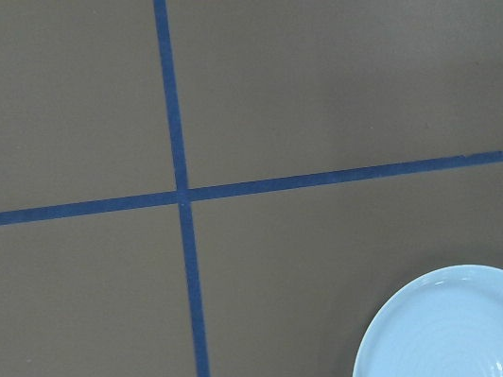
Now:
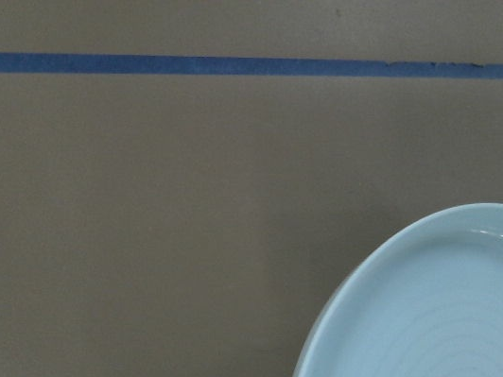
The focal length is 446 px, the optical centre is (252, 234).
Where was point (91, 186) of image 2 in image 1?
[272, 266]
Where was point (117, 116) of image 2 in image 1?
[285, 218]
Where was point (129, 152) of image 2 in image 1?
[294, 241]
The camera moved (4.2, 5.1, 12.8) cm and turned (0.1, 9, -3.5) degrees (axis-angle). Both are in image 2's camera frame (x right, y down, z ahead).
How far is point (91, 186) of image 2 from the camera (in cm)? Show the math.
In image 1: (272, 266)
Lens distortion: small
Without the rotation = (272, 266) rotated by (-0.1, -9, 3.5) degrees = (200, 266)
Shift in x = 200 - 91 = 109 px
Pixels from centre = 200 - 252 = -52 px
Depth = (focal length * move right - pixels from centre * move ahead) / shift = (446 * 4.2 - (-52) * 12.8) / 109 = (1873.2 - (-665.6)) / 109 = 2538.8 / 109 = 23.3 cm
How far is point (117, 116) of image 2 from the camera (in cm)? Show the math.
In image 1: (285, 218)
Lens distortion: small
Without the rotation = (285, 218) rotated by (-0.1, -9, 3.5) degrees = (216, 219)
Shift in y = 219 - 116 = 103 px
Pixels from centre = 219 - 234 = -15 px
Depth = (focal length * move down - pixels from centre * move ahead) / shift = (446 * 5.1 - (-15) * 12.8) / 103 = (2274.6 - (-192)) / 103 = 2466.6 / 103 = 23.9 cm
